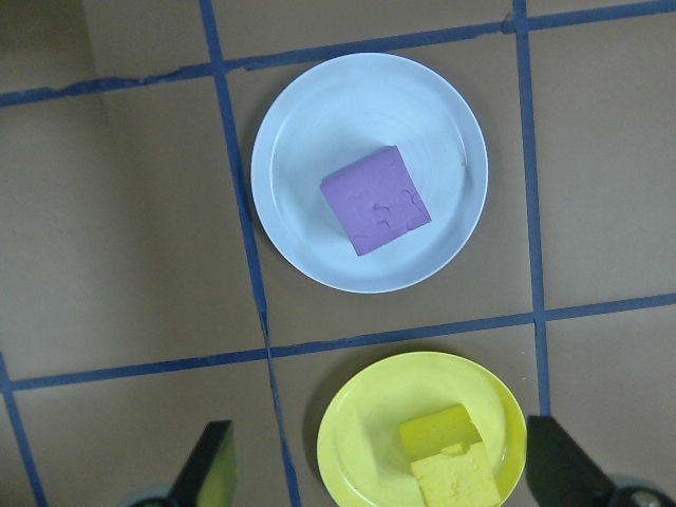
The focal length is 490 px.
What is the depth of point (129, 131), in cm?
39.3
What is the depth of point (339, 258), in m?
0.41
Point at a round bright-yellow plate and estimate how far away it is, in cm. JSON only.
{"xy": [364, 470], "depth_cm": 45.3}
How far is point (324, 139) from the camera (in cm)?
39.0
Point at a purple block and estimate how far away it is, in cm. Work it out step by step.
Location: (374, 200)
Edge pixels: (355, 161), (394, 238)
Span in the image = sqrt((394 - 355)^2 + (238 - 161)^2) = 86 px
Physical span ≈ 6.0 cm
Depth = focal length * physical span / span in the image = 490 * 6.0 / 86 = 34.2 cm
